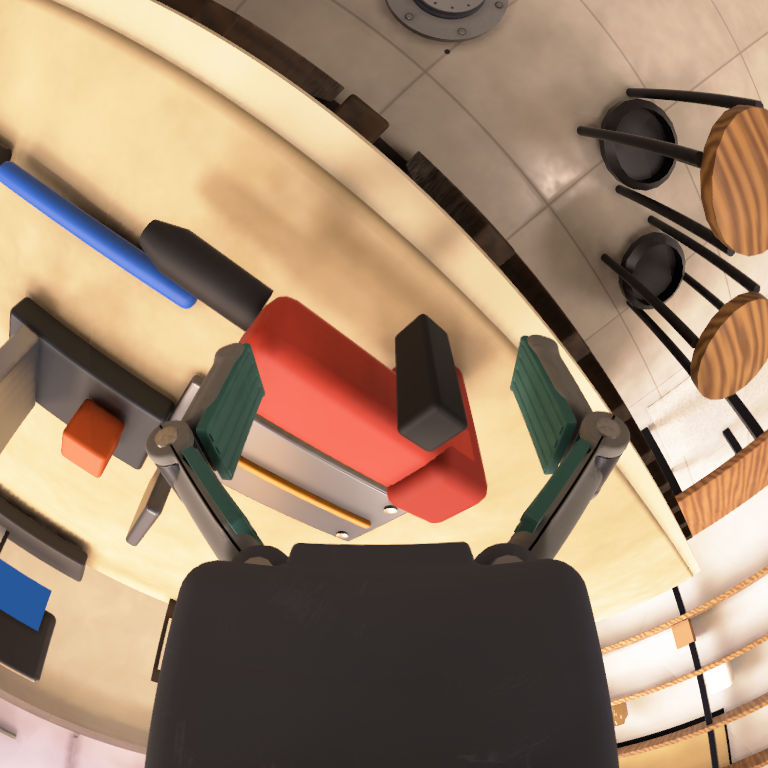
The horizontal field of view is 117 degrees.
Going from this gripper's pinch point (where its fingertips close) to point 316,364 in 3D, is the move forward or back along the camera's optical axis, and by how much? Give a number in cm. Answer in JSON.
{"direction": "forward", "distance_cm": 3.1}

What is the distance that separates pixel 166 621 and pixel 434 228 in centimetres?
112.9

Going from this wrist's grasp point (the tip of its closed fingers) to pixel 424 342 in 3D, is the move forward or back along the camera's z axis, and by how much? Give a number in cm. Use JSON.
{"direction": "forward", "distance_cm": 2.6}

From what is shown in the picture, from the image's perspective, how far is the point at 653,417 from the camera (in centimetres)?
175.0

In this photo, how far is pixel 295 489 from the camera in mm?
381

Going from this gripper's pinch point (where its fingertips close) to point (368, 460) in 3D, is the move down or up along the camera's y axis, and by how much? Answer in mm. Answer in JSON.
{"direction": "down", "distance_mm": 49}

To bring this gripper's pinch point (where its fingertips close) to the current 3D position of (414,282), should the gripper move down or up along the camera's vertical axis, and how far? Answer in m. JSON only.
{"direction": "up", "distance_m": 0.062}

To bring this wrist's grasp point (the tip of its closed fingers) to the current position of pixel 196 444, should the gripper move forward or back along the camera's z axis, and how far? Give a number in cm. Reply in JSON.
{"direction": "back", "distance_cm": 3.8}

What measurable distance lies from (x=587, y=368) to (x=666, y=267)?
3.446 ft

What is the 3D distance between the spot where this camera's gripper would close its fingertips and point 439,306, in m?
0.14

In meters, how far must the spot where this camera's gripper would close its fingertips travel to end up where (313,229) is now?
0.14

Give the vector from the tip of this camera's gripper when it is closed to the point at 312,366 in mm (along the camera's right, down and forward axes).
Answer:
(-33, 0, 30)

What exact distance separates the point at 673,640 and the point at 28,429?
3931 millimetres

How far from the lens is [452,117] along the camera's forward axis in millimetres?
932

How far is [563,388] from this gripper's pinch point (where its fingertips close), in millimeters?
63

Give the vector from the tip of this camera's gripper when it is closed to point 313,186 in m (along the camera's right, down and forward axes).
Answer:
(-0.044, -0.115, 0.072)

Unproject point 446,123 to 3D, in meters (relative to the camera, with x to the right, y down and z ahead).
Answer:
(0.191, -0.797, 0.946)

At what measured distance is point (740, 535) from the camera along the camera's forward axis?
6.446 feet

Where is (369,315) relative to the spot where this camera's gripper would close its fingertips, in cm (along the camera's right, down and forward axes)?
(-1.1, -4.2, 13.2)

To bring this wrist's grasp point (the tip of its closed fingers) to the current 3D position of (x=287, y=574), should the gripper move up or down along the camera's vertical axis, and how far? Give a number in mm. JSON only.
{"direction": "down", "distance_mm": 38}
